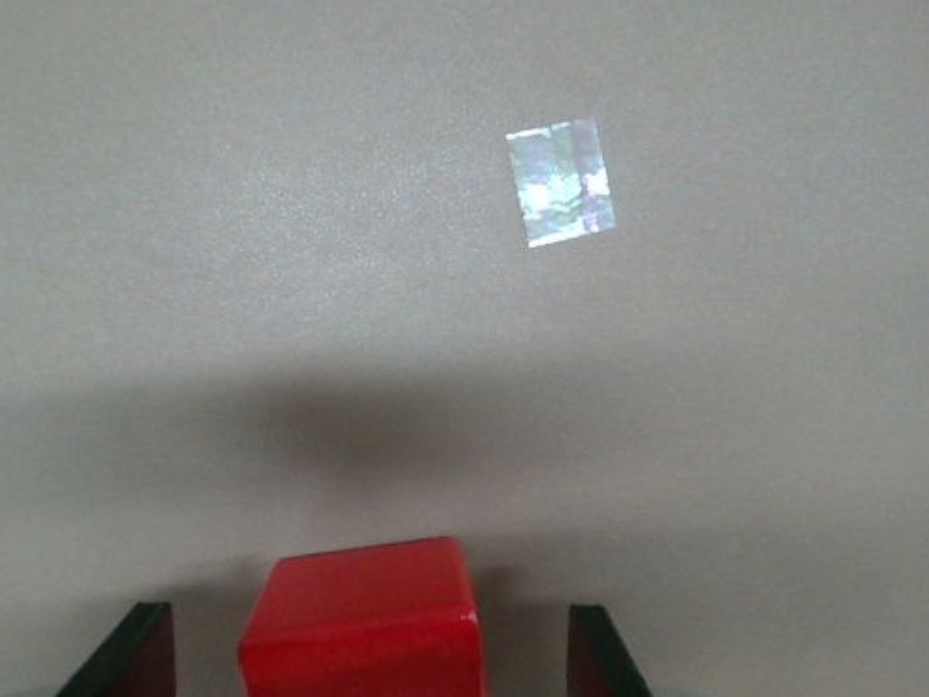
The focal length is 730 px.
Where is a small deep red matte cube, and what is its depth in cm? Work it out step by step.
Position in the image: (359, 645)
Endpoints: (246, 691), (482, 664)
Apparent size = √((482 - 246)² + (691 - 664)²) = 238 px
Real size ≈ 4.7 cm
Distance = focal length × real size / apparent size = 730 × 4.7 / 238 = 14.4 cm
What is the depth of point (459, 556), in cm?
18.3
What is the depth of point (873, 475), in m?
0.199
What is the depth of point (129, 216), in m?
0.185
